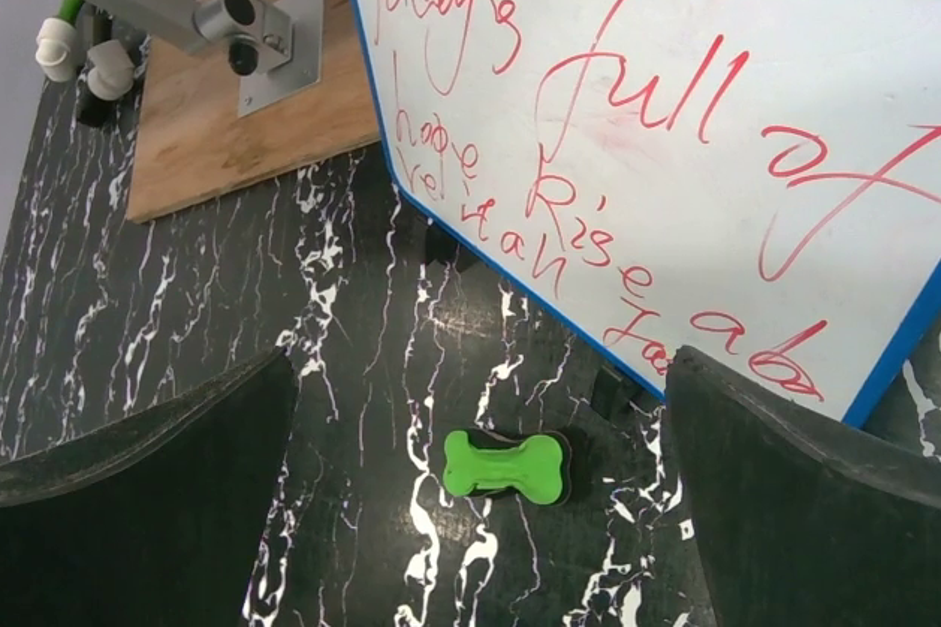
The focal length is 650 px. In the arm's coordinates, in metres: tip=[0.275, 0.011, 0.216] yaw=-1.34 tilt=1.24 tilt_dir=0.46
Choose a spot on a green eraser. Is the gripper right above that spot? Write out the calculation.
Green eraser: pixel (524, 466)
Spot straight below the gripper: (699, 411)
Error right in the image ≈ -0.087 m
Error up in the image ≈ -0.025 m
Image right, in the arm's axes = (cos(yaw), sin(yaw)) = (cos(-1.34), sin(-1.34)) = (0.229, -0.973)
Image up, in the arm's axes = (-sin(yaw), cos(yaw)) = (0.973, 0.229)
Move = error right × image right + error up × image up = -0.087 × (0.229, -0.973) + (-0.025) × (0.973, 0.229) = (-0.044, 0.079) m
Target = tip + move = (0.275, 0.011) + (-0.044, 0.079) = (0.231, 0.090) m
Distance to move = √((-0.044)² + 0.079²) = 0.090 m
Lined up (within 0.02 m)? 0.090 ≥ 0.02, so no
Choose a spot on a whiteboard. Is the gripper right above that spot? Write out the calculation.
Whiteboard: pixel (721, 126)
Spot straight below the gripper: (699, 411)
Error right in the image ≈ 0.052 m
Error up in the image ≈ 0.073 m
Image right, in the arm's axes = (cos(yaw), sin(yaw)) = (cos(-1.34), sin(-1.34)) = (0.229, -0.973)
Image up, in the arm's axes = (-sin(yaw), cos(yaw)) = (0.973, 0.229)
Move = error right × image right + error up × image up = 0.052 × (0.229, -0.973) + 0.073 × (0.973, 0.229) = (0.083, -0.034) m
Target = tip + move = (0.275, 0.011) + (0.083, -0.034) = (0.358, -0.023) m
Distance to move = √(0.083² + (-0.034)²) = 0.090 m
Lined up (within 0.02 m)? 0.090 ≥ 0.02, so no
